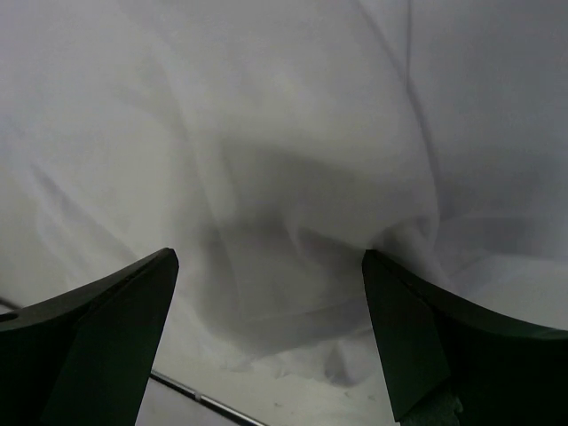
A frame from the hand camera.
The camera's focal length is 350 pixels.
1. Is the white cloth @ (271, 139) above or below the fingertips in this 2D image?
above
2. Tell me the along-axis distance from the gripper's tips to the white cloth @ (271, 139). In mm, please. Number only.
32
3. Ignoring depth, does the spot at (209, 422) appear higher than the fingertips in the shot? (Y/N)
N
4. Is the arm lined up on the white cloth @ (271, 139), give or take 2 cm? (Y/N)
N
